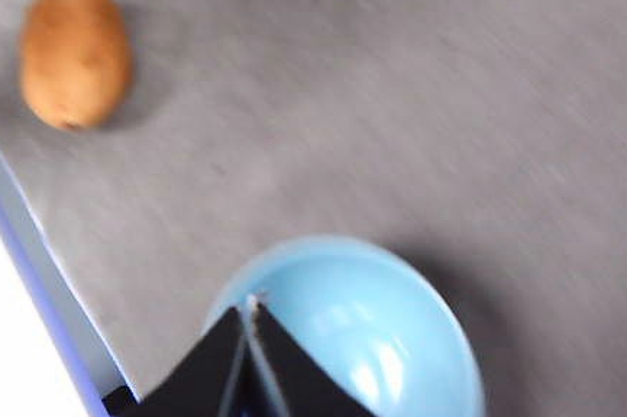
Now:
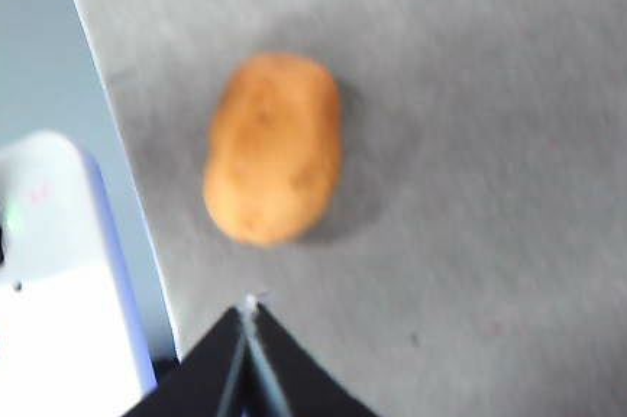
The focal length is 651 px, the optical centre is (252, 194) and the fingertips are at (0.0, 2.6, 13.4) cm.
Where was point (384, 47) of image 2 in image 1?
out of view
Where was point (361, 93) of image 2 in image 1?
[141, 8]
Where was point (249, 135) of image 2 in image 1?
[45, 38]
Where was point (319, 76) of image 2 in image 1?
out of view
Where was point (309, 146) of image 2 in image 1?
[90, 35]
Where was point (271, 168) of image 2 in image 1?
[65, 56]
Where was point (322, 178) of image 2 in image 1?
[111, 59]
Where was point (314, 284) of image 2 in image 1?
[137, 155]
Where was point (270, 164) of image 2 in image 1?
[63, 52]
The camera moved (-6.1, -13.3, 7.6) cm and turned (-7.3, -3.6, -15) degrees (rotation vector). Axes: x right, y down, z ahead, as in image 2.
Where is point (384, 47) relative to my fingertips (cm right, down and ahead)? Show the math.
In image 1: out of view, so can't triangulate
Estimated depth ≈ 33.6 cm
Right of the camera = (x − centre x) × depth ÷ focal length = (384 − 252) × 33.6 ÷ 651 = 6.8 cm
Down from the camera = (y − centre y) × depth ÷ focal length = (47 − 194) × 33.6 ÷ 651 = -7.6 cm
Offset = (right, down, depth) − fingertips = (6.8, -7.6, 33.6) − (0.0, 2.6, 13.4) = (6.8, -10.2, 20.2) cm
Between the fingers? no
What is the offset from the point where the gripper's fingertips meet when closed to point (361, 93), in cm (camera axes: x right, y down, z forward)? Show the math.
In image 1: (141, 8)
Lens distortion: small
With the camera's turn undone = (141, 8) rotated by (7.3, 3.6, 15) degrees = (243, -102)
Parallax in y = -102 − 93 = -195 px
Pixels from centre = -102 − 194 = -296 px
Depth = (focal length × move down − pixels from centre × move ahead) ÷ parallax = (651 × (-13.3) − (-296) × 7.6) ÷ (-195) = (-8658.3 − (-2249.6)) ÷ (-195) = -6408.7 ÷ (-195) = 32.9 cm
Right of the camera = (x − centre x) × depth ÷ focal length = (361 − 252) × 32.9 ÷ 651 = 5.5 cm
Down from the camera = (y − centre y) × depth ÷ focal length = (93 − 194) × 32.9 ÷ 651 = -5.1 cm
Offset = (right, down, depth) − fingertips = (5.5, -5.1, 32.9) − (0.0, 2.6, 13.4) = (5.5, -7.7, 19.5) cm
Between the fingers? no
